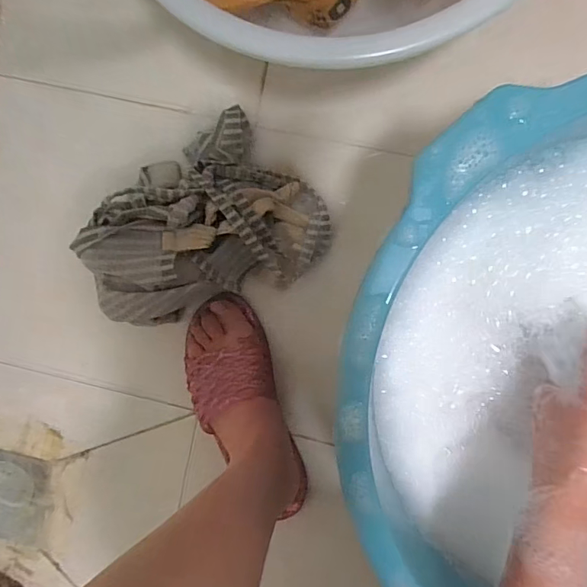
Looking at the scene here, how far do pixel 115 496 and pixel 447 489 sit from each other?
351 mm

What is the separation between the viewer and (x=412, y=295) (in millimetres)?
329

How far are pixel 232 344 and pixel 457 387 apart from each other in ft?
0.665

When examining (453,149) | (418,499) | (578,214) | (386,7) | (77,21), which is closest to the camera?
(453,149)

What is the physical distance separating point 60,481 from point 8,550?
10.2 cm

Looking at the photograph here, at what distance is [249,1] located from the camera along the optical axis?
1.130 ft

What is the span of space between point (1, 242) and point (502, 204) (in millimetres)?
463

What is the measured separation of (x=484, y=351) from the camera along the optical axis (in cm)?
34.5

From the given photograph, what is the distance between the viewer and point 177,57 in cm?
44.9

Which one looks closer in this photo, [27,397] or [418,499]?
[418,499]

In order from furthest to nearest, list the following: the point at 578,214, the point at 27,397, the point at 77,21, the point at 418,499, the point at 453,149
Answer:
the point at 27,397 → the point at 77,21 → the point at 418,499 → the point at 578,214 → the point at 453,149

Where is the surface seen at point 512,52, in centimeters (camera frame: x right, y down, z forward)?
(20.3, -22.4, 42.0)

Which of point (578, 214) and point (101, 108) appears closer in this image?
point (578, 214)

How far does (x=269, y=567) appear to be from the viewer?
47.9 centimetres

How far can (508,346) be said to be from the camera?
0.343 m

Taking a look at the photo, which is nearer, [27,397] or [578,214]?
[578,214]

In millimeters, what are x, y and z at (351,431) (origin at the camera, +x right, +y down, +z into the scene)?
(34, 79, 261)

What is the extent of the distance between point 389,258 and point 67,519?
47.8 centimetres

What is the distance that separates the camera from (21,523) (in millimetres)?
508

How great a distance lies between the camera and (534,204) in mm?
300

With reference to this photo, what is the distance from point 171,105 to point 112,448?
0.366m

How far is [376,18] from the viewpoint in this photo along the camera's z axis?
0.399 m

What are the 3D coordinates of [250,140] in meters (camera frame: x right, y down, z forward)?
(-0.042, -0.149, 0.441)
